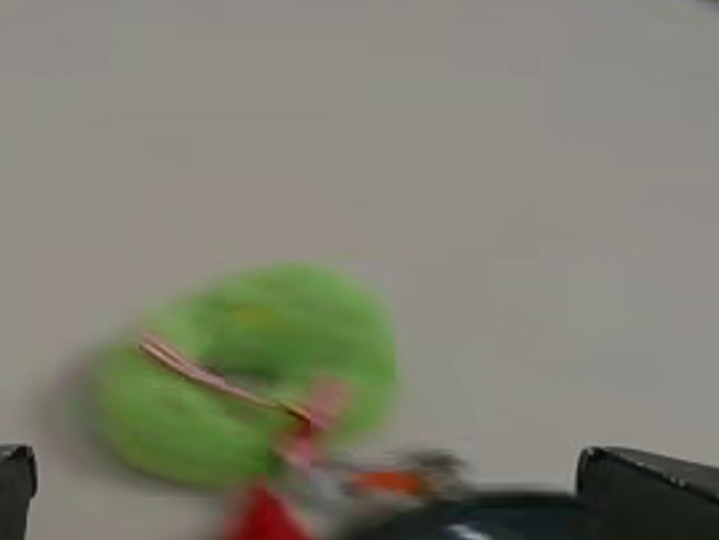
[request] Quick one: depth of the spot at pixel 121,477, in mm?
[reply] 220
[request] Hey, which is nearer the camera, the spot at pixel 696,471 or the spot at pixel 375,375?
[reply] spot at pixel 696,471
[request] How far does the spot at pixel 172,367 lie from the point of view of this shot, in mm?
[reply] 223
